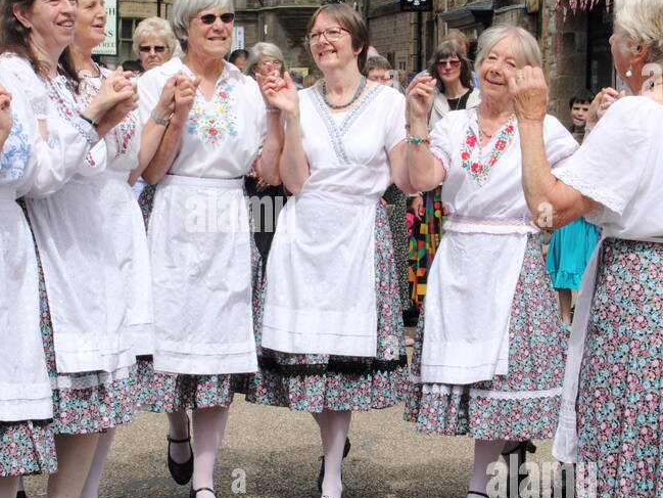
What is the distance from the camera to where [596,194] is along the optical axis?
3.19m

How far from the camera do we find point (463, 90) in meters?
8.73

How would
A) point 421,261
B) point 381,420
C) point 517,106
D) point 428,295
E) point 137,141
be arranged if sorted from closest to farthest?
point 517,106
point 137,141
point 428,295
point 381,420
point 421,261

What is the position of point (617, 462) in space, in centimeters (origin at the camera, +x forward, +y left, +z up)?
(321, -70, -52)

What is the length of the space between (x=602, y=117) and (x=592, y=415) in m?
0.75

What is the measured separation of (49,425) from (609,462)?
5.42 ft

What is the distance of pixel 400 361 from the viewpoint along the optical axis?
5251mm

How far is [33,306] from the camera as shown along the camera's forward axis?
3.79 meters

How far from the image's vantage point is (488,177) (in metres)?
5.09

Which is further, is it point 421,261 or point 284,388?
point 421,261

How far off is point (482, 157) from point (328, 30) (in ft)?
2.61

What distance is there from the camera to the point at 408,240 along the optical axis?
9.25m

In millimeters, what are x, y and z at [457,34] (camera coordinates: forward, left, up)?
(8794, -840, 1440)

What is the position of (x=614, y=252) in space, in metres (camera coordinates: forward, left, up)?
(3.31, -0.71, -0.01)

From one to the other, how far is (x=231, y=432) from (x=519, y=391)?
191cm

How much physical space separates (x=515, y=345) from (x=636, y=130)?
6.40ft

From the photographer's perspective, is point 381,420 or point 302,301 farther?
point 381,420

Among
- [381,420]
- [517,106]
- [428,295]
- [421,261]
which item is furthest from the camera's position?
[421,261]

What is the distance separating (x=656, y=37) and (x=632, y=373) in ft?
2.73

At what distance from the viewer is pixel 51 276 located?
4.01 meters

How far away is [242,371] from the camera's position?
5.01 m

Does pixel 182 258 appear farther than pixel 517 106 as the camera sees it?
Yes

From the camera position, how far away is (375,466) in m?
5.88
